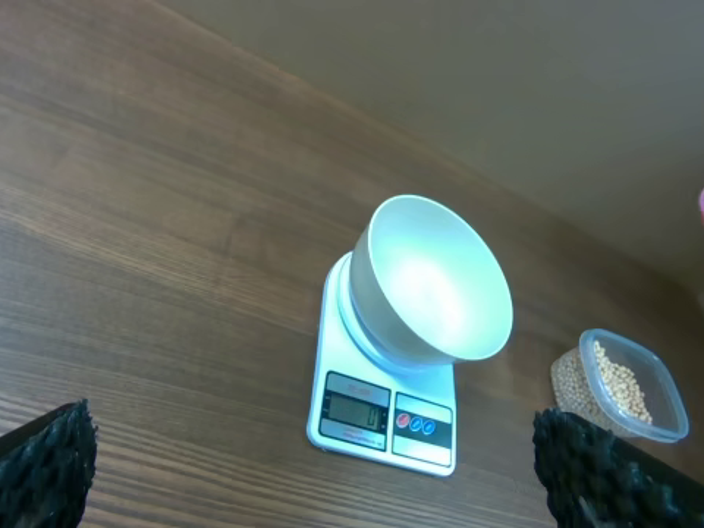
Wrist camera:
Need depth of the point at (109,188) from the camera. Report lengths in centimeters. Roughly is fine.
Roughly 41 cm
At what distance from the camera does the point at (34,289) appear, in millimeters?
Roughly 334 mm
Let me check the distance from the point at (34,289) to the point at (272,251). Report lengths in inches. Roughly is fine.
Roughly 8 in
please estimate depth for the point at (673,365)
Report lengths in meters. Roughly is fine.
Roughly 0.80 m
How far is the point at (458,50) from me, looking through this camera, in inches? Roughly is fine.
Roughly 25 in
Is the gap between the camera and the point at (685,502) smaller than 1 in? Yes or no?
No
